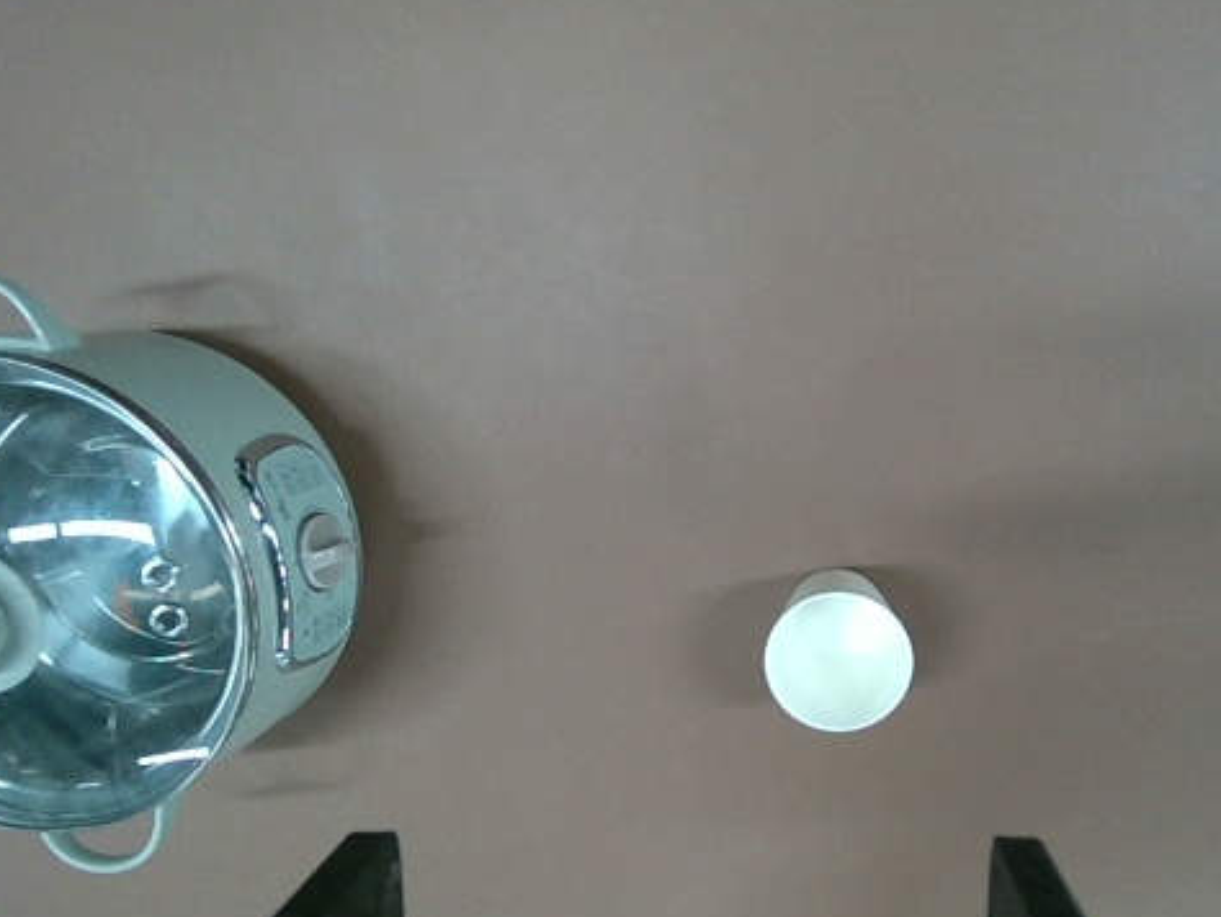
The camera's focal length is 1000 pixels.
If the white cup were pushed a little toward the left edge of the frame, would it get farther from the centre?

no

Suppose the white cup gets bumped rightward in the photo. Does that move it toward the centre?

no

